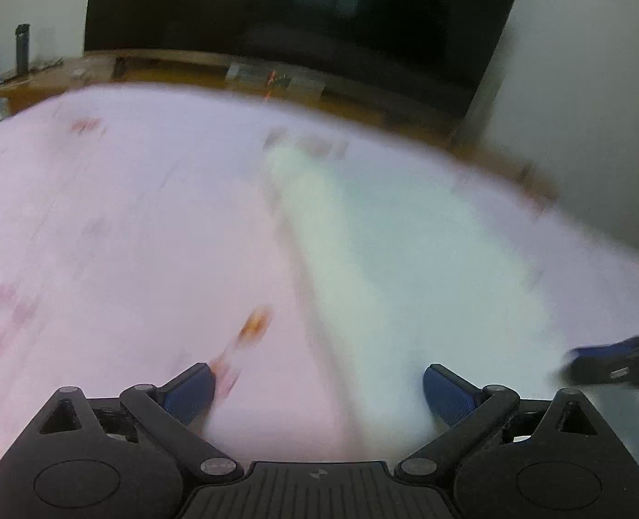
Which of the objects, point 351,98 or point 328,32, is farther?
point 351,98

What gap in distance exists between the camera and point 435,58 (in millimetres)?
747

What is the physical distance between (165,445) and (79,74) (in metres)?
1.14

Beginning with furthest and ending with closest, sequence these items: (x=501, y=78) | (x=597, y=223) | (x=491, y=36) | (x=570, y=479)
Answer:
(x=597, y=223) > (x=501, y=78) > (x=491, y=36) > (x=570, y=479)

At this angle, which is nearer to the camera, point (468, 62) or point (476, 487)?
point (476, 487)

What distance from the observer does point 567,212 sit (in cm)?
119.2

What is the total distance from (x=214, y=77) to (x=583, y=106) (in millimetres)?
1285

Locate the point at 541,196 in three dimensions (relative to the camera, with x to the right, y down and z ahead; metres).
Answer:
(0.717, -0.221, 0.940)

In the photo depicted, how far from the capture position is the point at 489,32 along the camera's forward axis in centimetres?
67.3

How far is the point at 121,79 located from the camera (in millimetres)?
744

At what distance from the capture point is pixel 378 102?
2.769ft

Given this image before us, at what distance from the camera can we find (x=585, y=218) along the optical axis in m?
1.19

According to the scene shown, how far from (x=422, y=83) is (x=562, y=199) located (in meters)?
0.85

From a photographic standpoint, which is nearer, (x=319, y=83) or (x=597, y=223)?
(x=319, y=83)

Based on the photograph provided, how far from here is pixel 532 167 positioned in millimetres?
1119

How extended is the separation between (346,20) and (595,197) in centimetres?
123.6

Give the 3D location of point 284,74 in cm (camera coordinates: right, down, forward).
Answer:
(-9.1, -48.8, 80.9)

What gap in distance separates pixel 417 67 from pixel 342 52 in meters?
0.20

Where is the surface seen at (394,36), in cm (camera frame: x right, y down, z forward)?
(18.6, -56.7, 72.3)

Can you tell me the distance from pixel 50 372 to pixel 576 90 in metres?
1.50

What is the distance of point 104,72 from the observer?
763 millimetres

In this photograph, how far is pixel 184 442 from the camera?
0.07m

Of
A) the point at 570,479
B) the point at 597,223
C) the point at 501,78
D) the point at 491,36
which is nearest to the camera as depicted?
the point at 570,479
